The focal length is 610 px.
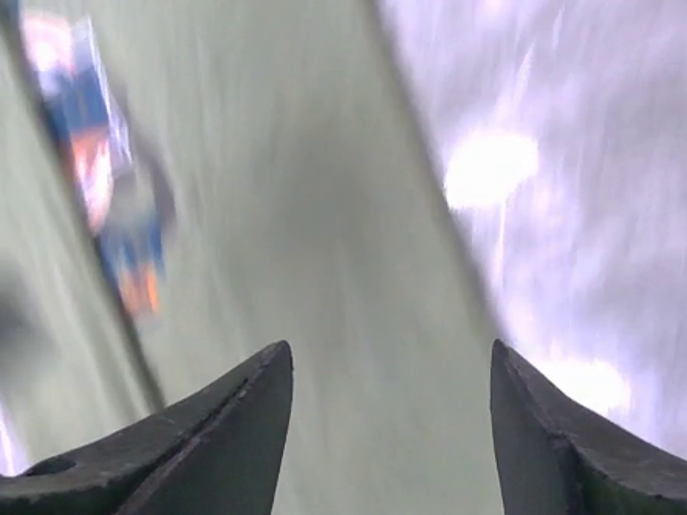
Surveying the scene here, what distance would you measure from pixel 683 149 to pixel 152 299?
276mm

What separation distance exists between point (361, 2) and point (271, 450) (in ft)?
0.659

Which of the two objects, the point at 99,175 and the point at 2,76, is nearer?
the point at 99,175

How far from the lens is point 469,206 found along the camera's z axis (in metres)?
0.248

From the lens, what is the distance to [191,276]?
333mm

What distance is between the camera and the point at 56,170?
1.236ft

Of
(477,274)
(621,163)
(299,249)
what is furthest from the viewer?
(299,249)

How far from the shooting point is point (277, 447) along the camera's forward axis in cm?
13.4

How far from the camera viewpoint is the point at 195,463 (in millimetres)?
86

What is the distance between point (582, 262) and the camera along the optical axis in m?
0.226

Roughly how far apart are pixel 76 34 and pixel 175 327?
169mm

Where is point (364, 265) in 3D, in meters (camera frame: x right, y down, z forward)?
(0.010, 0.004, 0.277)

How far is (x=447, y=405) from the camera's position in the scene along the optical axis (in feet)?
0.865

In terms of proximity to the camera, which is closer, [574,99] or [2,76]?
[574,99]

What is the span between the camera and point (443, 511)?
271 mm

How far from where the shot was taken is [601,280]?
0.732 ft

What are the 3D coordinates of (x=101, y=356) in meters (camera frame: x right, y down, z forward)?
(-0.145, 0.060, 0.380)

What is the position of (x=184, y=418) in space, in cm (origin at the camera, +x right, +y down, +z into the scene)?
(-2.5, 2.6, 9.9)

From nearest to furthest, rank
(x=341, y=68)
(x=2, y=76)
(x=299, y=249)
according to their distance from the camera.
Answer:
(x=341, y=68)
(x=299, y=249)
(x=2, y=76)

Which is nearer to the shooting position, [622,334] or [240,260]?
[622,334]

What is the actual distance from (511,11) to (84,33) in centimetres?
23.8

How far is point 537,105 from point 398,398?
14.1 cm

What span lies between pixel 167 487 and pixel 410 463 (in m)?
0.217
